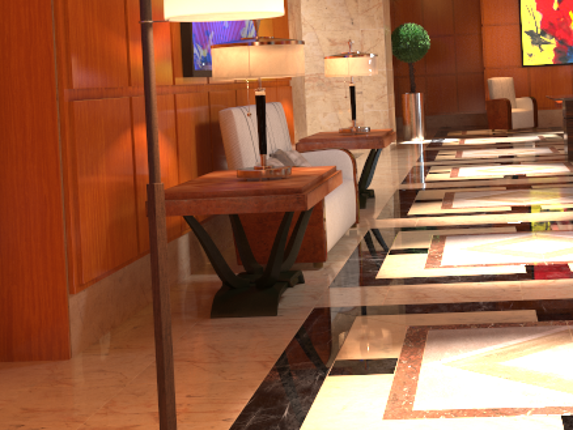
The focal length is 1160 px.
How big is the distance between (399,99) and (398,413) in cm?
2016

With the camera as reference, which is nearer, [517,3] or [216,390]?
[216,390]

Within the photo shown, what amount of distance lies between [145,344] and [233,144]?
6.41 ft

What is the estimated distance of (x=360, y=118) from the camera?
55.4 feet

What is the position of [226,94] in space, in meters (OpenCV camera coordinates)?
(-0.39, -0.79, 7.63)

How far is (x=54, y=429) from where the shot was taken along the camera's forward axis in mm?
3882

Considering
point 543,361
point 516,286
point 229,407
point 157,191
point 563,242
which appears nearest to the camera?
point 157,191

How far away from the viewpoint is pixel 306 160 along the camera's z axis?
26.2 feet

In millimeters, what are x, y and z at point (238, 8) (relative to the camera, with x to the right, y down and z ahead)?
(-116, -495, 2770)

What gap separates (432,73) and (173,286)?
1768 cm

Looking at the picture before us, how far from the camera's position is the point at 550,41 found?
20.8 meters

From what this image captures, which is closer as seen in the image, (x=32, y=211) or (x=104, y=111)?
(x=32, y=211)

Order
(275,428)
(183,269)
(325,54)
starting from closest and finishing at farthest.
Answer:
(275,428), (183,269), (325,54)

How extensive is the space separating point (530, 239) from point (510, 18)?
566 inches

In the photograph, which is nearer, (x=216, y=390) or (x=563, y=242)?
(x=216, y=390)

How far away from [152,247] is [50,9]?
203 centimetres

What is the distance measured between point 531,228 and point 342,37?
30.9ft

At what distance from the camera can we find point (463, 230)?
788 cm

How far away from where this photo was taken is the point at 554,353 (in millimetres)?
4367

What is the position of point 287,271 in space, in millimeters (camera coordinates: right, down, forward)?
(7, 285, 6044)

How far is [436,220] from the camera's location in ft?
28.0

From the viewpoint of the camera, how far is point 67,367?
15.5 feet

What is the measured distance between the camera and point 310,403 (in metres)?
3.95
